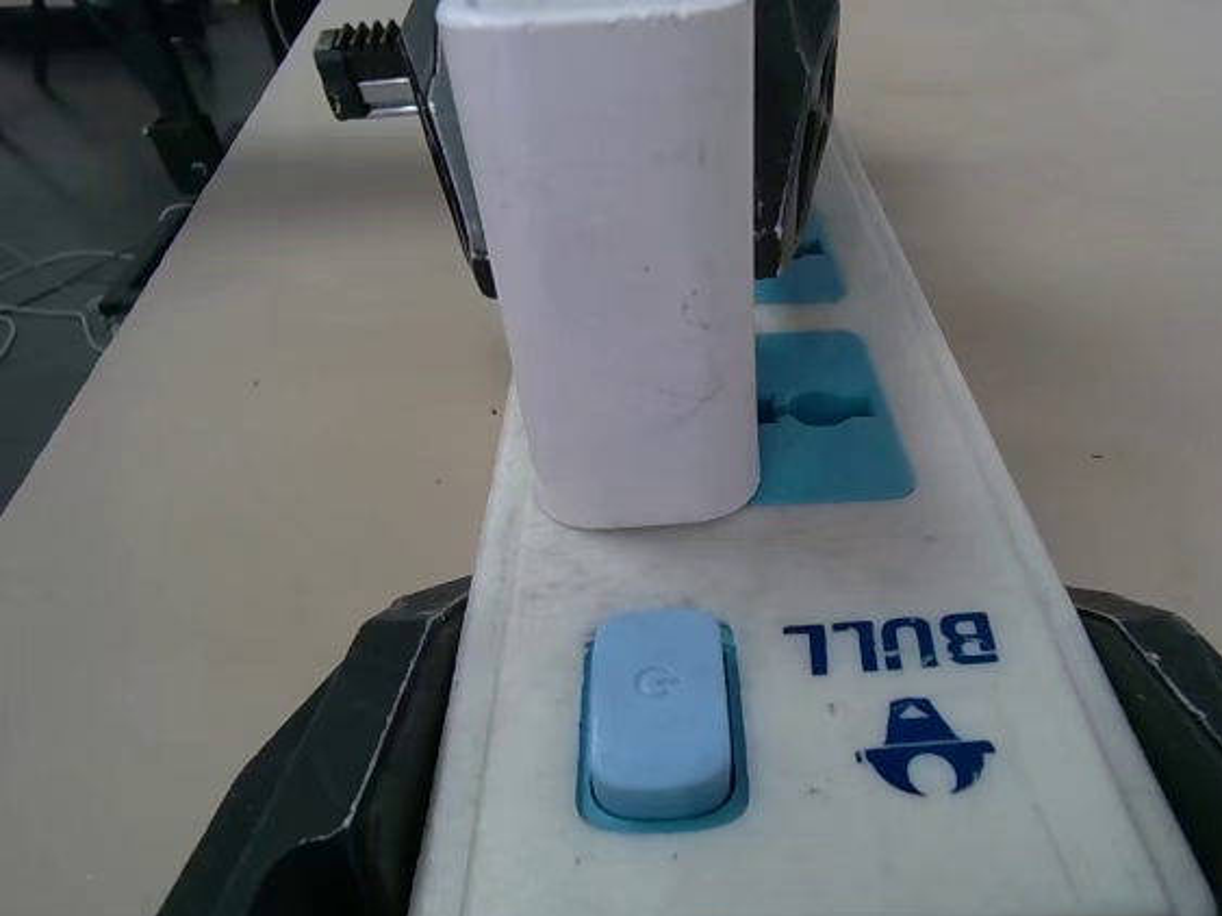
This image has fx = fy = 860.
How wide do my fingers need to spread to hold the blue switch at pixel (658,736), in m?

Approximately 0.011 m.

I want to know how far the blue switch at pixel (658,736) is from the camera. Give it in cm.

6.4 cm from the camera.

